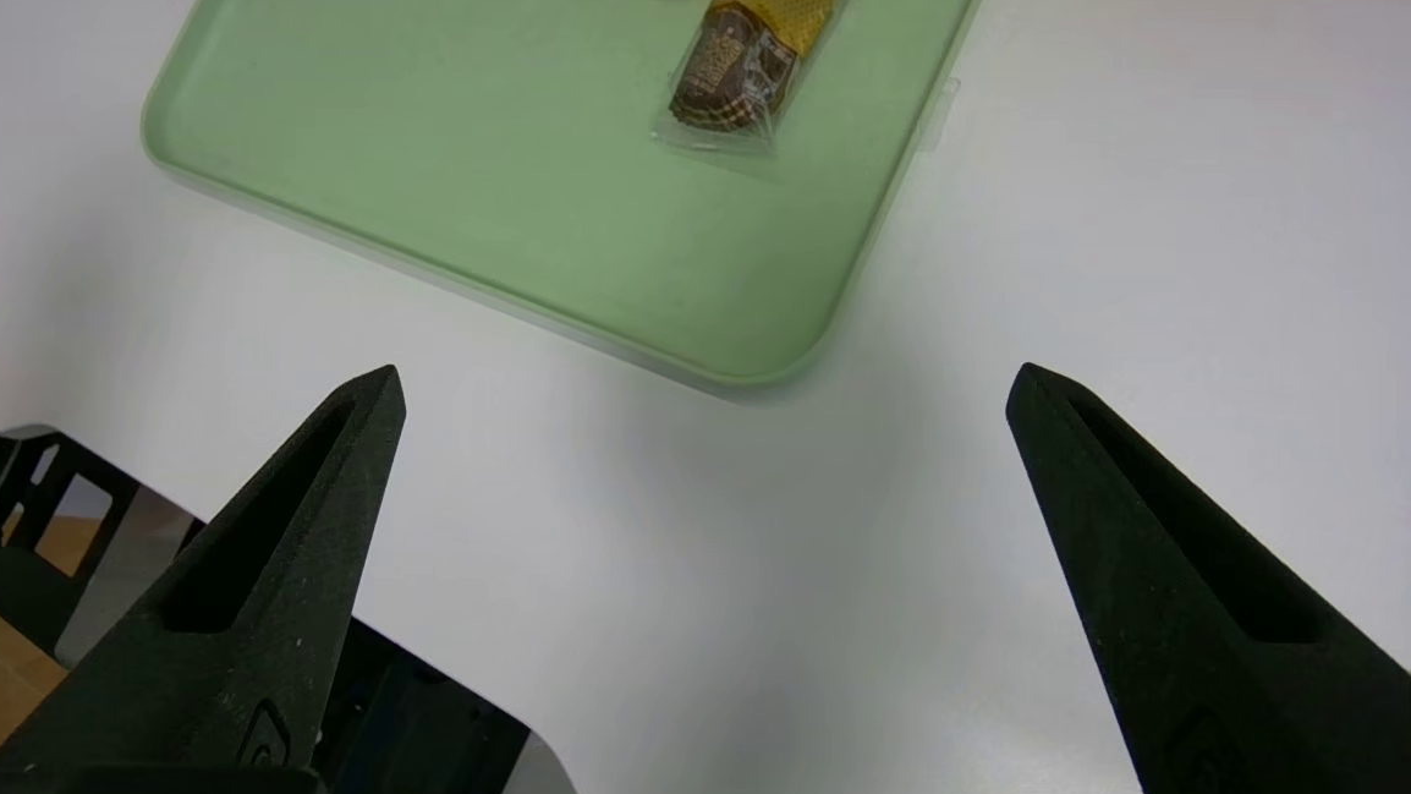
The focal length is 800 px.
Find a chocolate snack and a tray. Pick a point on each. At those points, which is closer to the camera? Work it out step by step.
Chocolate snack: pixel (783, 29), depth ≈ 29.0 cm
Tray: pixel (418, 109), depth ≈ 36.7 cm
Comparison: 29.0 < 36.7
Closer to the camera: chocolate snack
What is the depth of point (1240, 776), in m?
0.070
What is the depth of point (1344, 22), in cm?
25.5
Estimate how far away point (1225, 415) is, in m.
0.242
